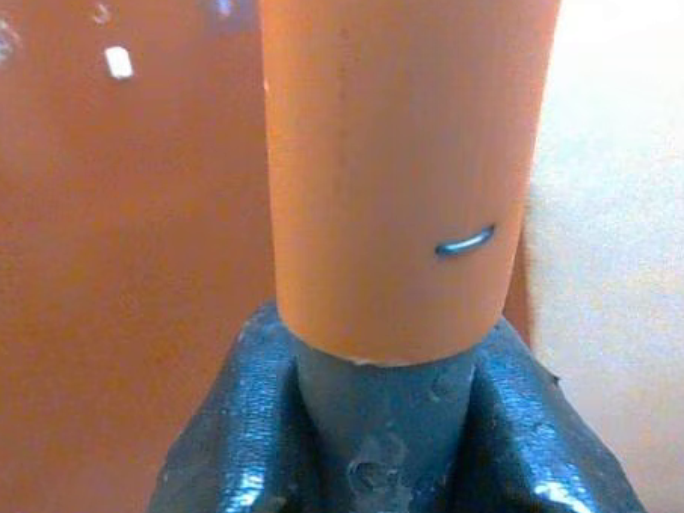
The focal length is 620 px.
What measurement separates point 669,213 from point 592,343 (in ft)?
0.597

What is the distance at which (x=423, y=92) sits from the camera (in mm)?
55

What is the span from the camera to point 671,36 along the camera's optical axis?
2.239 feet

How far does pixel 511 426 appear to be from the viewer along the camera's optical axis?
65 millimetres

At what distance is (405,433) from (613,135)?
72.7 centimetres

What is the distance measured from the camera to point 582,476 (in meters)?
0.060

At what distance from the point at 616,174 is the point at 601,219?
5.4 cm

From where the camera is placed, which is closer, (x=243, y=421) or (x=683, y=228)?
(x=243, y=421)

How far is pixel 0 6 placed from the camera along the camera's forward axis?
596mm

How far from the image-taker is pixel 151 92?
63.8cm

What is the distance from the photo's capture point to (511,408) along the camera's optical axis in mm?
66

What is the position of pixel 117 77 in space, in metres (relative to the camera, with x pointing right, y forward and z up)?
(-0.230, 0.628, 0.182)

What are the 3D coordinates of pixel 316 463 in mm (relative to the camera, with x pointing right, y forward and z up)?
(-3, 71, -24)

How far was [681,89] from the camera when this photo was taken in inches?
27.60

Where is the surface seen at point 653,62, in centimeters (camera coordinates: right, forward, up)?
(33.7, 68.9, 20.9)

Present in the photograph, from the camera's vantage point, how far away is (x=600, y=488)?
60 mm

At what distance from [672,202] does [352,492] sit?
78.0cm

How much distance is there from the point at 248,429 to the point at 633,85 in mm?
741

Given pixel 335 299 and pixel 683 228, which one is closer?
pixel 335 299
